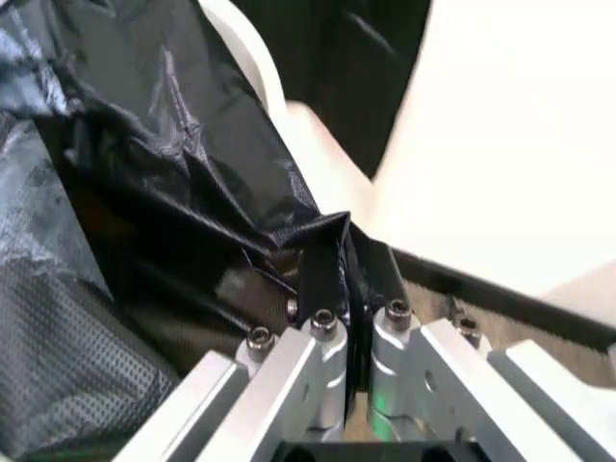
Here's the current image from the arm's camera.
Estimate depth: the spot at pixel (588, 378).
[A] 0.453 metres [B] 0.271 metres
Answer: [A]
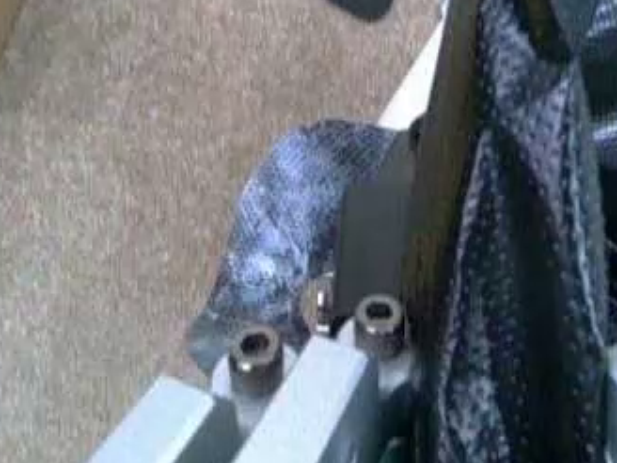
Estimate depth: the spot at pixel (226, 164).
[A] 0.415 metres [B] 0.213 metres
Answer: [A]
